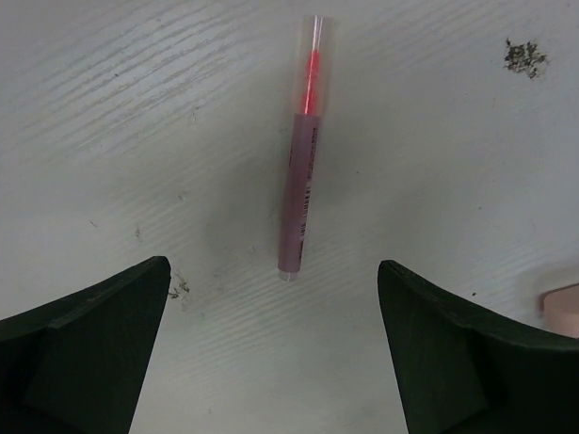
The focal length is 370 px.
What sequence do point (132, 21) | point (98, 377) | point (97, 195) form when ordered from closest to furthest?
point (98, 377) < point (132, 21) < point (97, 195)

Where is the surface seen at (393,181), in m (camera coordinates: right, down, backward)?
(0.051, -0.017, -0.181)

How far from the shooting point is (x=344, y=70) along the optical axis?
6.37 inches

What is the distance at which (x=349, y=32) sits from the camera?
6.18 inches

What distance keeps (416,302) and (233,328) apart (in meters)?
0.12

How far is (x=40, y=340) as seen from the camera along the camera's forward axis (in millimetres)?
71

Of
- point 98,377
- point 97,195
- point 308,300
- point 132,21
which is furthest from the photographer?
point 308,300

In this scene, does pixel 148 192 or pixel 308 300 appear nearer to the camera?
pixel 148 192

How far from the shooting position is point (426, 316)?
0.325 ft

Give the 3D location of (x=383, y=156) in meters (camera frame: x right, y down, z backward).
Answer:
(0.045, -0.029, -0.177)

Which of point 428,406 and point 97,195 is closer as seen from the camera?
point 428,406

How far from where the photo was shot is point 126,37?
0.15m

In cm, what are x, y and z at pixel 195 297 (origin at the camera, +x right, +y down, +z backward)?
(-5.0, 4.3, -19.4)

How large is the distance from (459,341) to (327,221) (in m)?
0.11

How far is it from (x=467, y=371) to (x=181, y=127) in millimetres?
143

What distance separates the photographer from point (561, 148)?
18.3cm

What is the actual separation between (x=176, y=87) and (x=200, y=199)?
5.1cm

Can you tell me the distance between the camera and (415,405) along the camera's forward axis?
4.15 inches

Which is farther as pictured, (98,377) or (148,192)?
(148,192)

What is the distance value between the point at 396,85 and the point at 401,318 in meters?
0.10

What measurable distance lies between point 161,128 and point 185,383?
0.479ft

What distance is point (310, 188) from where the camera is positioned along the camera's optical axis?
176mm

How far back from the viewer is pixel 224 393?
0.22 metres
